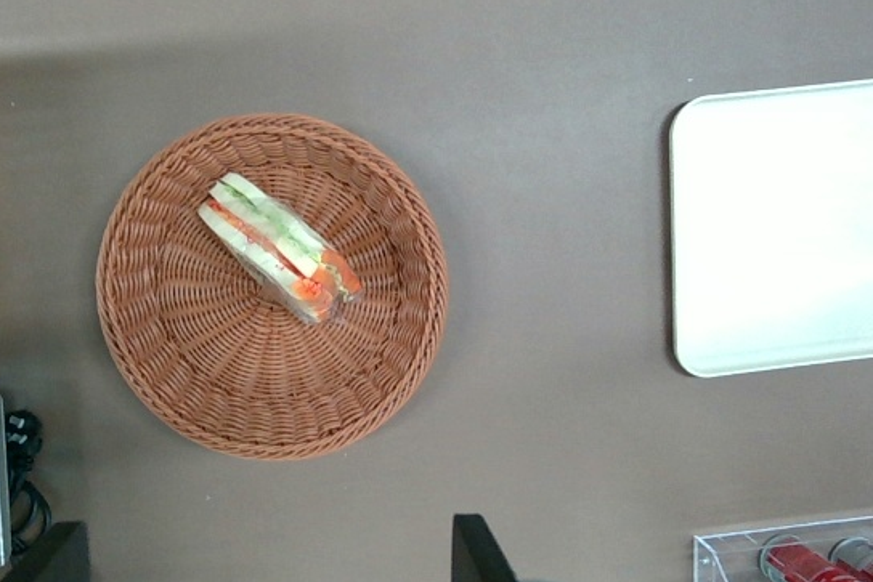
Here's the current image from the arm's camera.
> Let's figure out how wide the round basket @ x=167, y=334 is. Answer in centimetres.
29.3 centimetres
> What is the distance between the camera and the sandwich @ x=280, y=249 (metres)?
0.461 metres
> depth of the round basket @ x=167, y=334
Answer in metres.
0.563 metres
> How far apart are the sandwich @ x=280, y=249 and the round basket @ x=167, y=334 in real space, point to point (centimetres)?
16.8 centimetres
